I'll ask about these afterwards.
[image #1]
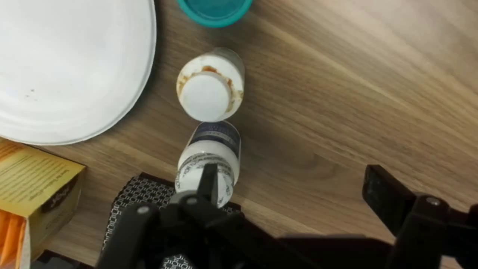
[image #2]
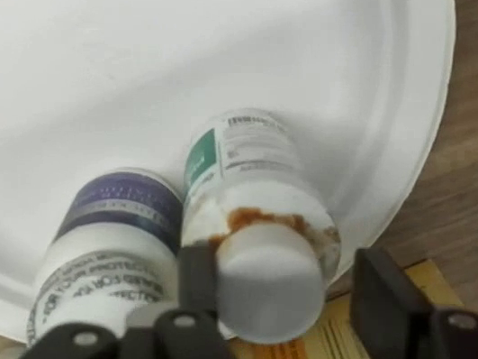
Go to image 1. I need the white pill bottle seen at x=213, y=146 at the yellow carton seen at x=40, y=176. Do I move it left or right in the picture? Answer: left
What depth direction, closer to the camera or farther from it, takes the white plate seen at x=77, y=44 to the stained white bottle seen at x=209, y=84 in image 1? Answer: closer
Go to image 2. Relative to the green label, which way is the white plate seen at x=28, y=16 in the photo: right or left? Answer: left
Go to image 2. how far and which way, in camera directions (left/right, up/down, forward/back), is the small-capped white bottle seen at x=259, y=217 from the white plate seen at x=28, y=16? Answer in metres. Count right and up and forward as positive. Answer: [+0.070, -0.066, -0.060]
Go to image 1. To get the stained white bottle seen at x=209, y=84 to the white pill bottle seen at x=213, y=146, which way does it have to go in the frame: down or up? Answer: down
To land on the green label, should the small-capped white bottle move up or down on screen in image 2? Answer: up
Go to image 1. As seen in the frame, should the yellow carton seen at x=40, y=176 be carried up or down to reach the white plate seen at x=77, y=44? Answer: up
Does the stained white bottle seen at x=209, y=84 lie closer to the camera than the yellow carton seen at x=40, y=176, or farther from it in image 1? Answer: closer
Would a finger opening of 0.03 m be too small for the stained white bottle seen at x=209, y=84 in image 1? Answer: yes
